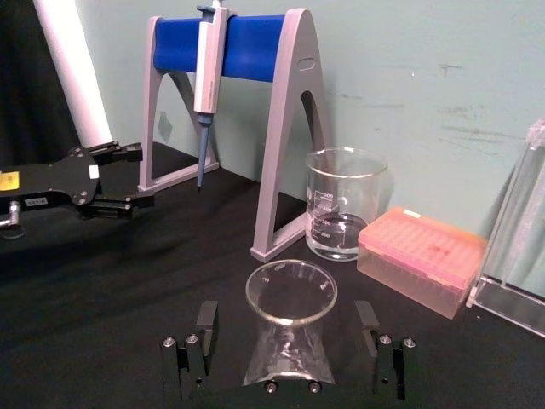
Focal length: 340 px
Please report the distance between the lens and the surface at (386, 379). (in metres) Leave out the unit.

0.124

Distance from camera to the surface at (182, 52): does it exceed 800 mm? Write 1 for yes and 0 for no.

0

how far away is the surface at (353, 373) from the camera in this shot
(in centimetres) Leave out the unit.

28.2

